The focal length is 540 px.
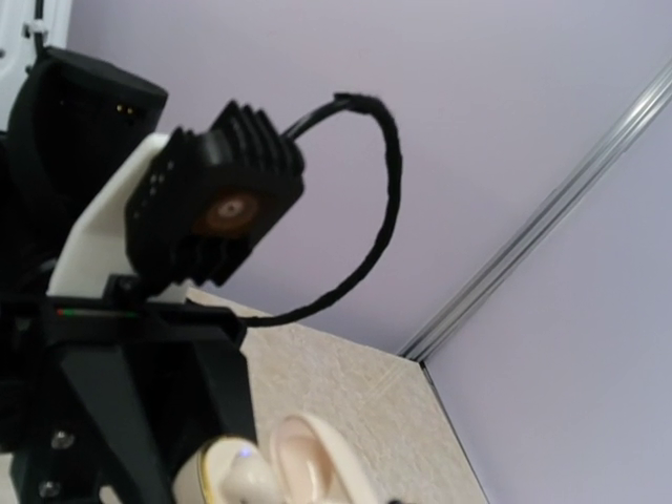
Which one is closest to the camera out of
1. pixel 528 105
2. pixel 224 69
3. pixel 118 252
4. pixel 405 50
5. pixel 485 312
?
pixel 118 252

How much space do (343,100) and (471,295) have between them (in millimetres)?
788

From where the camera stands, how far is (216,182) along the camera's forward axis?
0.127 meters

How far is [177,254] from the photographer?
144 mm

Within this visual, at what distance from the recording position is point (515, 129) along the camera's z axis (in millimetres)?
742

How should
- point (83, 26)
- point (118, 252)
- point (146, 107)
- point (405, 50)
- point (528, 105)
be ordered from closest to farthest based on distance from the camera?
point (118, 252) < point (146, 107) < point (83, 26) < point (405, 50) < point (528, 105)

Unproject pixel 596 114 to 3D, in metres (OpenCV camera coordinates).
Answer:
(0.413, -0.213, 0.767)

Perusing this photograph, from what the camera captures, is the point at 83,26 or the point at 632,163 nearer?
the point at 83,26

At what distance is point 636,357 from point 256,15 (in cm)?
65.5

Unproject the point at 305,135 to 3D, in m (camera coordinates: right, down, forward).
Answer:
(-0.032, -0.144, 0.657)

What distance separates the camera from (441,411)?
0.856 m

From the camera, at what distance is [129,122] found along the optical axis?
202mm

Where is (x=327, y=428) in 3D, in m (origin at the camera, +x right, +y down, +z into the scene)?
(-0.001, 0.045, 0.134)

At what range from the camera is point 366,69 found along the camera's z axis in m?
0.624

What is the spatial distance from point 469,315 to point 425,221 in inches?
8.94

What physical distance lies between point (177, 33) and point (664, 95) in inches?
28.34

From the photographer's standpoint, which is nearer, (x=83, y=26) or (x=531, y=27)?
(x=83, y=26)

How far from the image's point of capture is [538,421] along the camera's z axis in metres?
0.756

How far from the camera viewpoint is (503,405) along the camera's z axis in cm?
81.4

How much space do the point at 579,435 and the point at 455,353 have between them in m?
0.277

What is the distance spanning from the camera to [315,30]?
577 millimetres

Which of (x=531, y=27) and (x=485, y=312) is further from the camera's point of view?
(x=485, y=312)

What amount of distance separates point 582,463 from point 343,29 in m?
0.649
